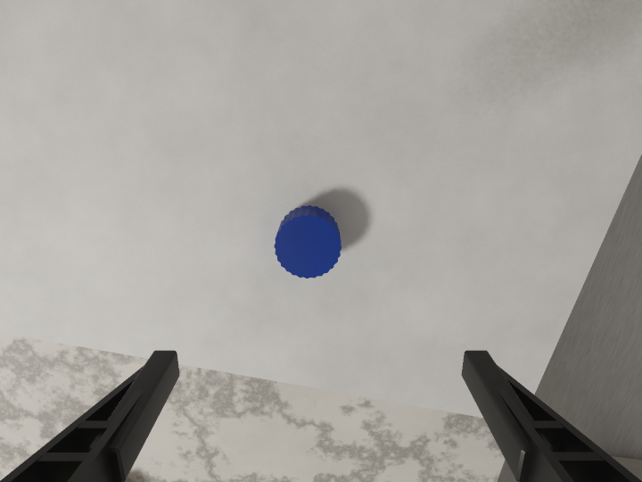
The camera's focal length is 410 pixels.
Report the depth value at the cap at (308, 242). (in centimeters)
24.2cm
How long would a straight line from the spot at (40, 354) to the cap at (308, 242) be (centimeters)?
21.7cm
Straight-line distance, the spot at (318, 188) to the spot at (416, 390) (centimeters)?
16.7cm
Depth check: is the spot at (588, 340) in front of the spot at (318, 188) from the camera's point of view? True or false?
False
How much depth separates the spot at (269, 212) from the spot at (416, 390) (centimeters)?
4.2cm
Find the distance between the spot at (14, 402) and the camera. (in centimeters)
30.7cm
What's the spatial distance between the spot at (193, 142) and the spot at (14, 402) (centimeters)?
24.4cm
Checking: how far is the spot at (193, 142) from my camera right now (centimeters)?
24.8cm
